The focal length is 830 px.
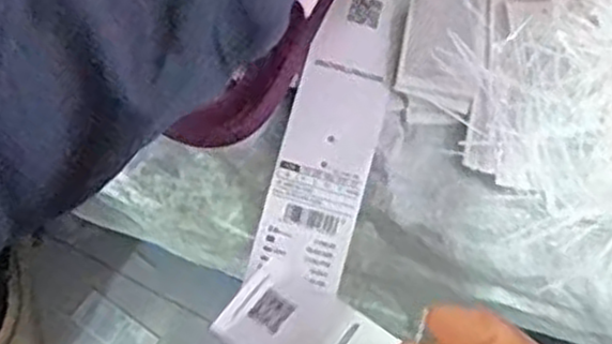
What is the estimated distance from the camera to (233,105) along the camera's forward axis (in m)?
0.379

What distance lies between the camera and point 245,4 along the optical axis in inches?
10.78

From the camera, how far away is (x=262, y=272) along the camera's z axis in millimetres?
382

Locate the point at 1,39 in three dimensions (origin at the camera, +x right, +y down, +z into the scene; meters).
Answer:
(-0.085, -0.037, 0.230)

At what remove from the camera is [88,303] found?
90.4 centimetres

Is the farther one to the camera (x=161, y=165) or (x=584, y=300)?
(x=161, y=165)

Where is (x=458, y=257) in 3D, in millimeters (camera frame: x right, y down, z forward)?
(75, 42, 408)

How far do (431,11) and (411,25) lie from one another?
12 mm

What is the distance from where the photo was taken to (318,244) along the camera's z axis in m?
0.394

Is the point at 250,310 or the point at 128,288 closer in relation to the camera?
the point at 250,310

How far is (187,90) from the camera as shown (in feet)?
0.916

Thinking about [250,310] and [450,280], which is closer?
[250,310]

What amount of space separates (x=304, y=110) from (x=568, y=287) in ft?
0.499

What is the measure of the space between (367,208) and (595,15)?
14.1cm

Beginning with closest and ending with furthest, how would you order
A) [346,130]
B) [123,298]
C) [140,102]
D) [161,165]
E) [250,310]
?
[140,102] < [250,310] < [346,130] < [161,165] < [123,298]

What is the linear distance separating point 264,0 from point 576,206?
192 mm

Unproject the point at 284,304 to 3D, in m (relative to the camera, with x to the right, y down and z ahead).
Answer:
(-0.010, 0.059, 0.366)

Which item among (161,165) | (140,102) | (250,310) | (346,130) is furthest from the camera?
(161,165)

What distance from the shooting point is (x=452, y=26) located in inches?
16.03

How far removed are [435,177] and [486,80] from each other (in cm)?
5.3

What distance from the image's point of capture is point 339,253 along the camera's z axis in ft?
1.295

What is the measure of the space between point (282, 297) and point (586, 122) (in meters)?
0.165

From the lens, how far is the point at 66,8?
238 mm
